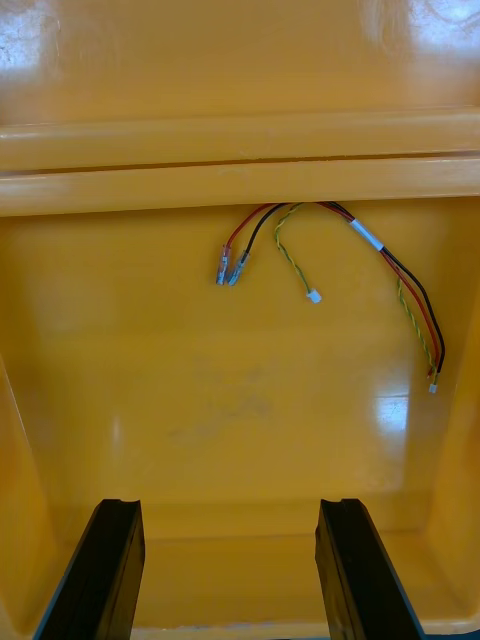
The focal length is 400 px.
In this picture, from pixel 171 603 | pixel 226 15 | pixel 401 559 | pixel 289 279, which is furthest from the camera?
pixel 401 559

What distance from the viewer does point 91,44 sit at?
0.609 ft

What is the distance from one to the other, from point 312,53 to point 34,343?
0.225m

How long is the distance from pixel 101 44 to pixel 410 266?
201 millimetres

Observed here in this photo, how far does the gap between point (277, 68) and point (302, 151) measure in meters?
0.075

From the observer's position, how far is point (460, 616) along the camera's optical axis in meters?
0.272

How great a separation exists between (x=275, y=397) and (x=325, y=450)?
0.199 feet

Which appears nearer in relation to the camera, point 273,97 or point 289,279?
point 273,97

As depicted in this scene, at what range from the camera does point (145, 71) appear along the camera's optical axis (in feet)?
0.626

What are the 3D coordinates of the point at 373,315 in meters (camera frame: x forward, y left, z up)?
(0.245, -0.088, 0.003)

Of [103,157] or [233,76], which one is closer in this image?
[103,157]

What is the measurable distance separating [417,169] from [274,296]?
0.355 feet

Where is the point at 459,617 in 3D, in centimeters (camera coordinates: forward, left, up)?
(27.2, -15.9, -20.7)

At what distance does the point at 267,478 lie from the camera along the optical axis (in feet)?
0.971

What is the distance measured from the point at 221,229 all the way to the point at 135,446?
0.165 metres

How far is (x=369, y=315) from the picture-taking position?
24.5 cm

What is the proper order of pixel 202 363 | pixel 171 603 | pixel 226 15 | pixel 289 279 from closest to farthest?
1. pixel 226 15
2. pixel 289 279
3. pixel 202 363
4. pixel 171 603

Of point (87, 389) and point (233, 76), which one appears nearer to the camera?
point (233, 76)

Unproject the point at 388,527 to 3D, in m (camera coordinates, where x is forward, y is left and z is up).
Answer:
(0.320, -0.129, -0.170)

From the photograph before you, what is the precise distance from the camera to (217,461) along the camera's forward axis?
288mm

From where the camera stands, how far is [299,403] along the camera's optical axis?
0.270 metres

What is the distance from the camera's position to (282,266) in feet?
0.758

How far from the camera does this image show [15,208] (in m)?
0.153
